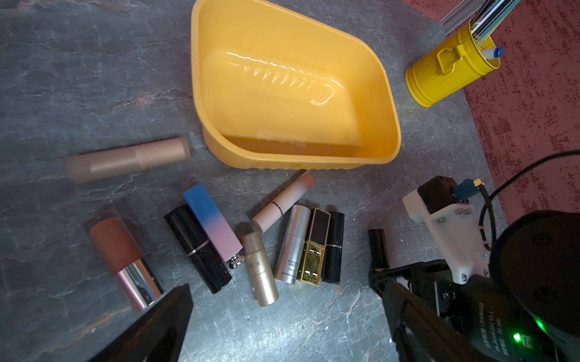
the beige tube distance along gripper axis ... 9.6 centimeters
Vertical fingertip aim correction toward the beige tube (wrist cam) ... Up
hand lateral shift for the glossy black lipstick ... Right: 12.3 centimeters
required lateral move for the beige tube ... Left
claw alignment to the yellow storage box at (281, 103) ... Left: 0.8 centimeters, up: 5.1 centimeters
